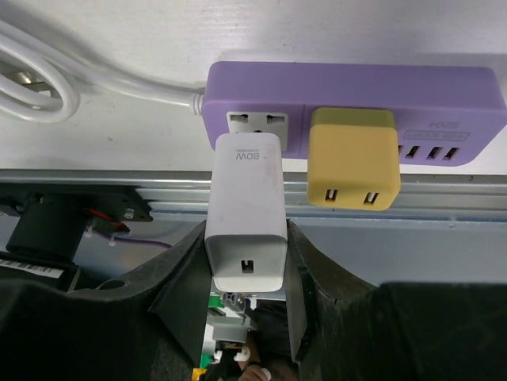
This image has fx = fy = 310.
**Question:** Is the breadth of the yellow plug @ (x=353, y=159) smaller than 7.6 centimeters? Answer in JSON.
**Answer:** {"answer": true}

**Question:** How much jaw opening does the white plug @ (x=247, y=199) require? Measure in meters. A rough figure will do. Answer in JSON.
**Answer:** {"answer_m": 0.03}

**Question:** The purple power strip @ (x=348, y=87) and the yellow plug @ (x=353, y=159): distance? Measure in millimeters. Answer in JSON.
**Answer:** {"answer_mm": 44}

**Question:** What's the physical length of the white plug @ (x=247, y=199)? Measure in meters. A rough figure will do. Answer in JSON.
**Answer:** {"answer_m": 0.07}

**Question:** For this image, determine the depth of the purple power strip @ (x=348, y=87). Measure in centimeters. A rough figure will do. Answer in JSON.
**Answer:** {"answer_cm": 16}

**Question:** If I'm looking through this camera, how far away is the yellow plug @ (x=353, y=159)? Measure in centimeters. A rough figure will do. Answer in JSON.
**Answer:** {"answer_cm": 14}

